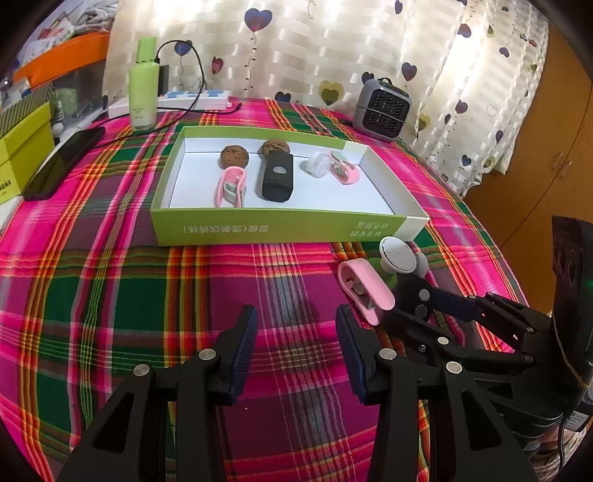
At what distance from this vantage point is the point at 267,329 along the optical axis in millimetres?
132

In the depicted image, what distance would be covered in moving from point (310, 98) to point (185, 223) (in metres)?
0.557

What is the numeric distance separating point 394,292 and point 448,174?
0.930 m

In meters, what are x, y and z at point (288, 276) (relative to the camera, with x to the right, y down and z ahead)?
(-0.006, 0.017, 0.160)

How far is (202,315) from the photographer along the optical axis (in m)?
0.127

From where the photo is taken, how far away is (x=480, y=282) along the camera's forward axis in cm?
21.6

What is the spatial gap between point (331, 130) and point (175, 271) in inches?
15.18

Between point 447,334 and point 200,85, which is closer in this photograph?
point 447,334

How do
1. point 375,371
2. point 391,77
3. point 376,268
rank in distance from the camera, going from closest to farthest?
point 375,371
point 376,268
point 391,77

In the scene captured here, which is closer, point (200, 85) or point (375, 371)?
point (375, 371)

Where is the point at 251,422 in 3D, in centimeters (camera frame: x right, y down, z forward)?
(-2.4, 9.0, 9.5)

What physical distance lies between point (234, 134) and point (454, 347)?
10.82 inches

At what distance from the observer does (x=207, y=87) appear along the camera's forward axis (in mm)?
413

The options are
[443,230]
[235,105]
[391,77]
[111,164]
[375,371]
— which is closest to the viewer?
[375,371]

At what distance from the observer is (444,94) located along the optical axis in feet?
1.594

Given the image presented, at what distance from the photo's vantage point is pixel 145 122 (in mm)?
249

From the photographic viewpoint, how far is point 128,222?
151 millimetres

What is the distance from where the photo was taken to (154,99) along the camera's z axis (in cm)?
23.5

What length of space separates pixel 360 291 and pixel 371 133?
410mm

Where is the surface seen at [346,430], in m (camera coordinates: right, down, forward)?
(0.029, 0.103, 0.100)

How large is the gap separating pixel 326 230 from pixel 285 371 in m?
0.106

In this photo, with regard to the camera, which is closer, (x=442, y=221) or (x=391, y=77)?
(x=442, y=221)

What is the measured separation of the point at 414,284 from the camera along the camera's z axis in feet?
0.507
